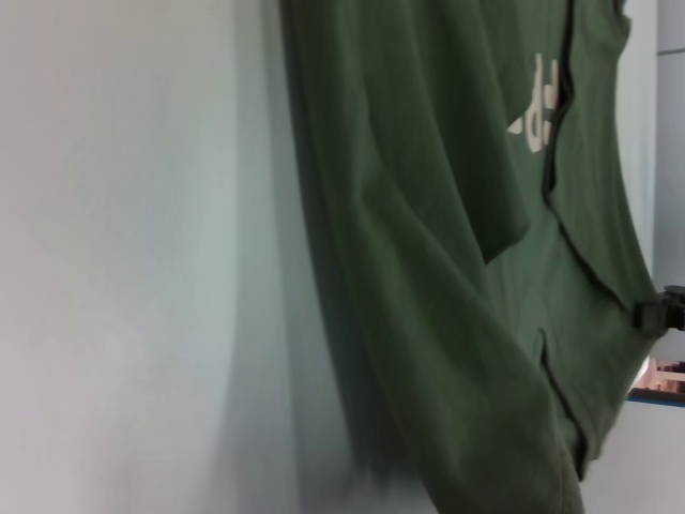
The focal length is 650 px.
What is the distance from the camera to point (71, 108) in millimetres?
122

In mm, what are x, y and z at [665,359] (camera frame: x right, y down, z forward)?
(424, 126, 847)

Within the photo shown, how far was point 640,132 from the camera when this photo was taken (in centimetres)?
68.9

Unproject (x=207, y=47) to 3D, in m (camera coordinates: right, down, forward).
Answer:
(-0.029, -0.049, 0.150)

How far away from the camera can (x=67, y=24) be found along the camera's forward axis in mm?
120

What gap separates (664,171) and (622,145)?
28.6 cm

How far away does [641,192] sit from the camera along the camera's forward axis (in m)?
0.709

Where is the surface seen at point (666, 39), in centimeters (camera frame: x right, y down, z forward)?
(41.2, -27.7, 81.9)

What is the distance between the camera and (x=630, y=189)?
64.2 cm

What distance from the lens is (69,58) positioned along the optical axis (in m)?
0.121

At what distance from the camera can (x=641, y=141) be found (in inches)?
27.55

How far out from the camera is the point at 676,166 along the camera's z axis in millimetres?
820

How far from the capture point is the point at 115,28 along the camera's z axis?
0.129 metres

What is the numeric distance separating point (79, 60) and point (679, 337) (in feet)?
2.852

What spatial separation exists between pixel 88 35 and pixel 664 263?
849mm
